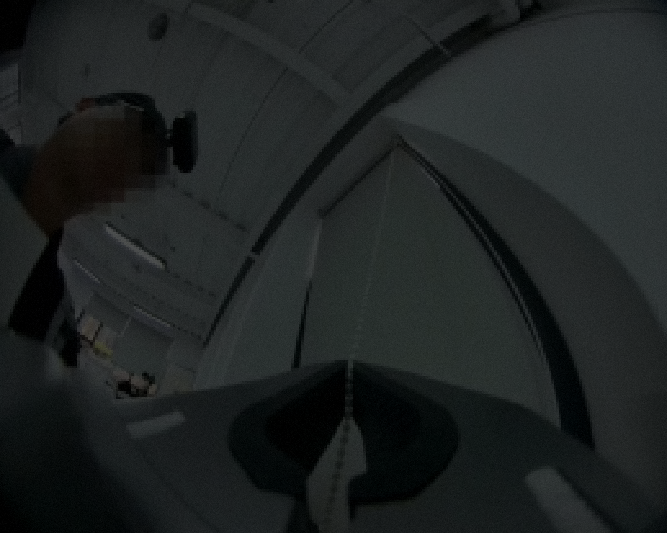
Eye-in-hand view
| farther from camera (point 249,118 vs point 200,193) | Point 200,193. |
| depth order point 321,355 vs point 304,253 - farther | Point 304,253. |
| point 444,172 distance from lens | 46.9 centimeters. |
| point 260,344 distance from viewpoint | 63.1 centimeters. |
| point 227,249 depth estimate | 213.9 centimeters. |
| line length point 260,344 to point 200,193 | 178.5 centimeters. |
